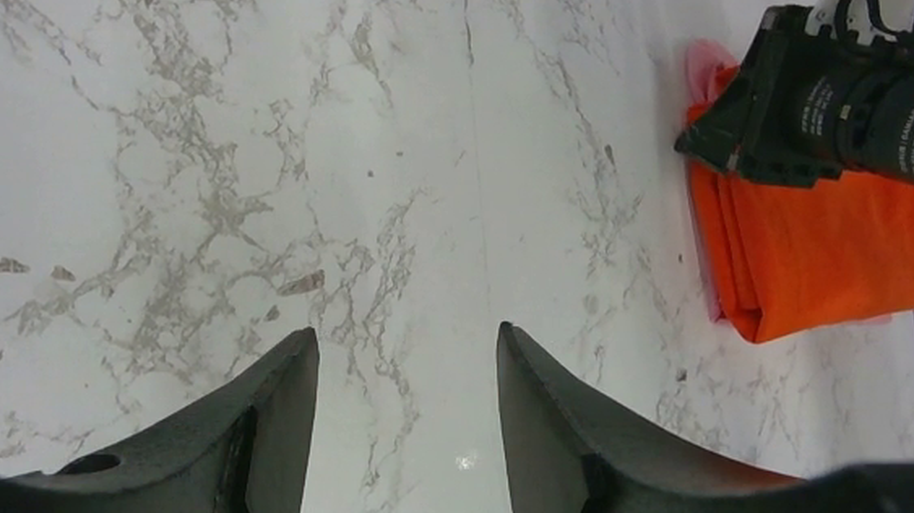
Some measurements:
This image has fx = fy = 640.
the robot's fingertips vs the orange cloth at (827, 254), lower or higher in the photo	lower
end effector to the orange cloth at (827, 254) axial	0.209 m
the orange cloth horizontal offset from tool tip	right: 0.295 m
